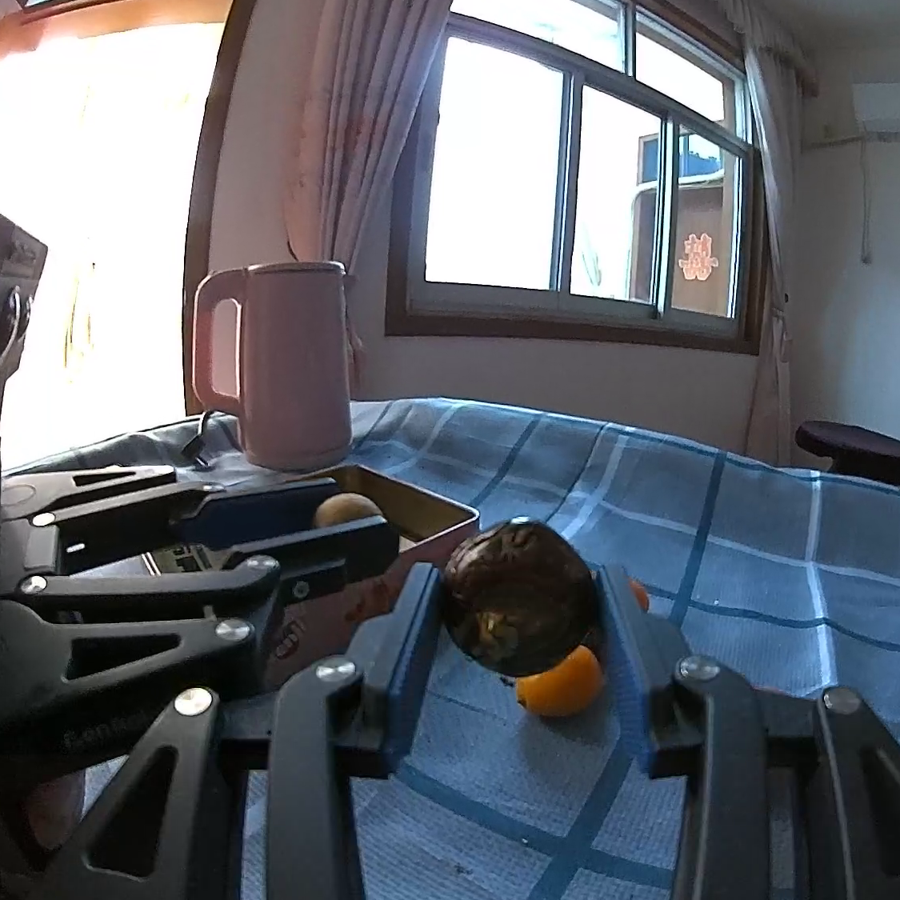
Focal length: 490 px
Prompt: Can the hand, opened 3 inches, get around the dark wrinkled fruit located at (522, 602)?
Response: yes

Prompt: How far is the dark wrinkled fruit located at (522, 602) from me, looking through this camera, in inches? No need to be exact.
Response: 4 inches

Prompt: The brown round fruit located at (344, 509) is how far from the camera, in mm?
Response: 148 millimetres

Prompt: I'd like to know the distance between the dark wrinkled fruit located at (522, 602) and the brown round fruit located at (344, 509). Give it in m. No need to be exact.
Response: 0.07 metres

